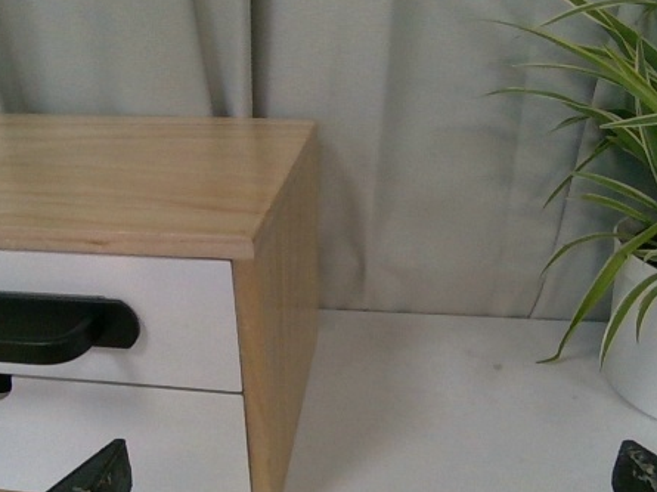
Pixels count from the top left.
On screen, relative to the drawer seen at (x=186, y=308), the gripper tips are lower.
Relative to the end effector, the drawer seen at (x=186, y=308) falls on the left.
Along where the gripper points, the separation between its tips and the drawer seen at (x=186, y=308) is 18 centimetres.
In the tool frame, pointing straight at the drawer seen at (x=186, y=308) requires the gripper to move down.
